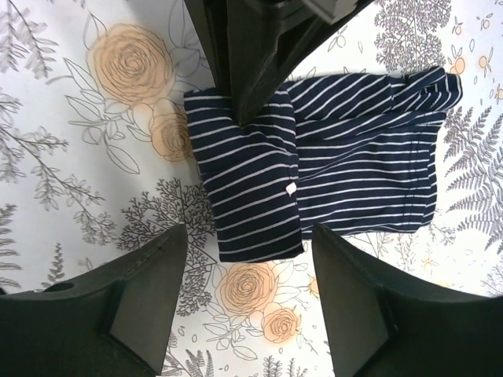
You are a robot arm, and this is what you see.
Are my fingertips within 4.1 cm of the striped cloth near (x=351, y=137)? No.
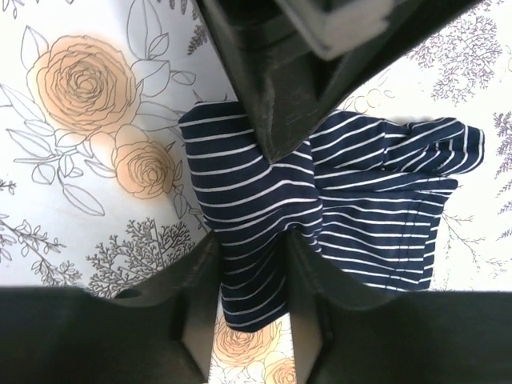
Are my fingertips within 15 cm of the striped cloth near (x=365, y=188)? Yes.
